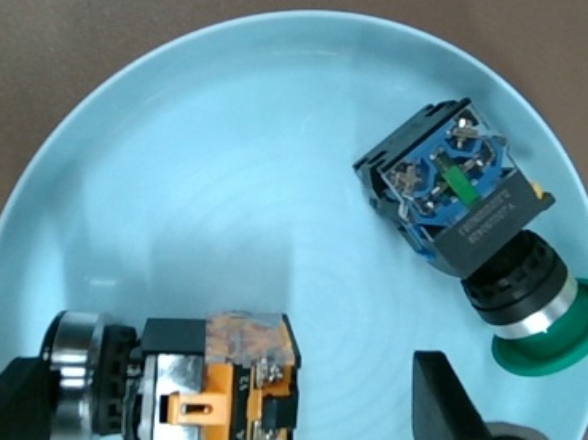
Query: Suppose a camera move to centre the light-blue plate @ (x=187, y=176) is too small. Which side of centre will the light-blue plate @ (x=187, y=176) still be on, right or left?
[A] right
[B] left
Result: B
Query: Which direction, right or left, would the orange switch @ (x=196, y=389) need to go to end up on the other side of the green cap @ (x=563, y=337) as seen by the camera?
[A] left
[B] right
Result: B
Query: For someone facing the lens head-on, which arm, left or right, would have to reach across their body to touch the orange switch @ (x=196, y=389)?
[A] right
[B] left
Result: B
